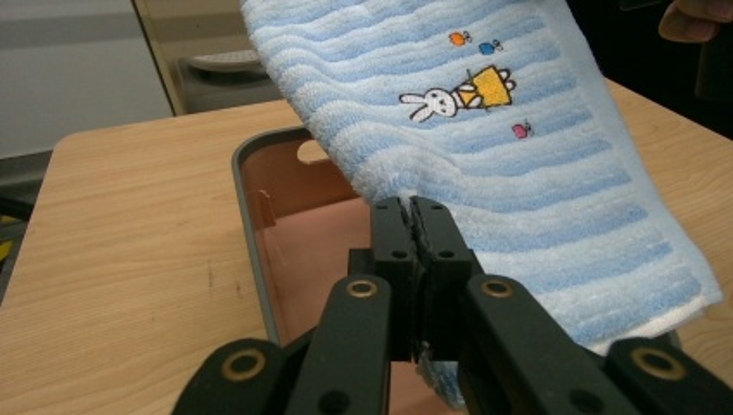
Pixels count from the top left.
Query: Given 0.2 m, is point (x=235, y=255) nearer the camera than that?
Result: no
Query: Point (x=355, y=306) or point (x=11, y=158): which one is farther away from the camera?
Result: Point (x=11, y=158) is the farther one.
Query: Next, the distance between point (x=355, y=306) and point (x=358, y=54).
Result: I'd say 0.156 m.
